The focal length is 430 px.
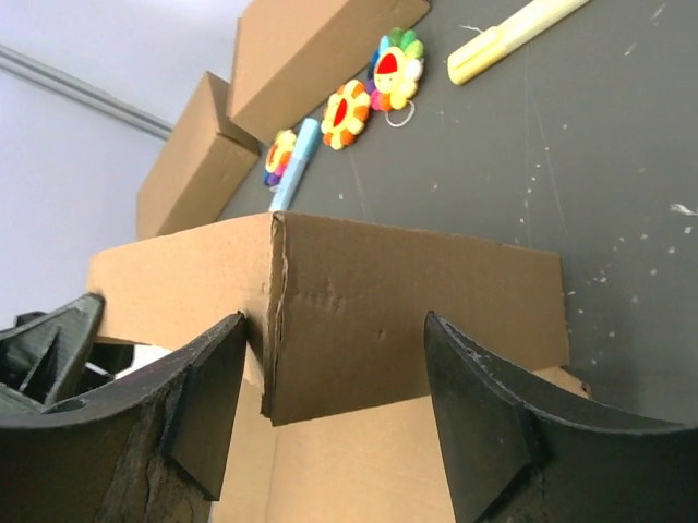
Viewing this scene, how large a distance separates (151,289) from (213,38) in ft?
1.947

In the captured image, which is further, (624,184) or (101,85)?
(101,85)

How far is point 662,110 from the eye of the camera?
0.226 metres

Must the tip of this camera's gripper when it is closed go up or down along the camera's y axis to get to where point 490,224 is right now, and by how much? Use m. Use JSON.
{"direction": "up", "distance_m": 0.047}

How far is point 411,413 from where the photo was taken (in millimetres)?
291

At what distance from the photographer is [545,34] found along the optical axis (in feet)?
0.953

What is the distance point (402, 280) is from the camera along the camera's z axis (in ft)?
0.511

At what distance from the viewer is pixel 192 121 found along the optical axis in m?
0.624

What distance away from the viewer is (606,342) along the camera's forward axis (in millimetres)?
217

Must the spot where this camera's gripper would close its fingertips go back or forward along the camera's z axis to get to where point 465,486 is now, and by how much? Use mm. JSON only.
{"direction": "back", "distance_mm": 45}

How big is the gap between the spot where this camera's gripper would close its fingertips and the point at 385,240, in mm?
34

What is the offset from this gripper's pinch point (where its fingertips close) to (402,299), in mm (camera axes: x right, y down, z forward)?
(23, -8, 6)

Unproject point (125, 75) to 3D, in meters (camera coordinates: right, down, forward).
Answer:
(-0.401, -0.342, 0.761)

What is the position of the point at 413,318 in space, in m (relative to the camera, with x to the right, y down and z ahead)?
(0.024, 0.020, 0.158)

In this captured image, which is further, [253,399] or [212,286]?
[253,399]

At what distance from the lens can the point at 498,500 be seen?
8.2 cm

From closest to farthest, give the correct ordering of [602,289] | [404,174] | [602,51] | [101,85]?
[602,289] → [602,51] → [404,174] → [101,85]

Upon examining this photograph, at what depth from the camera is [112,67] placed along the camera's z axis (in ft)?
2.439

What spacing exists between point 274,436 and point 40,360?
0.661 ft

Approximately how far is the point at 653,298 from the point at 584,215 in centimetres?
5.9

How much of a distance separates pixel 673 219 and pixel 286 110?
402mm

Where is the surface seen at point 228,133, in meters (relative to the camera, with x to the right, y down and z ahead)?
(-0.154, -0.168, 0.544)

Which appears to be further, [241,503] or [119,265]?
[241,503]

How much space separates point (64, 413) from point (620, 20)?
0.329 meters

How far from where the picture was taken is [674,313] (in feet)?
0.655

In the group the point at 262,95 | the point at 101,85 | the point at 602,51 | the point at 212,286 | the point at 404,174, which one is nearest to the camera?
the point at 212,286

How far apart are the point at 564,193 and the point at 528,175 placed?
2.8cm
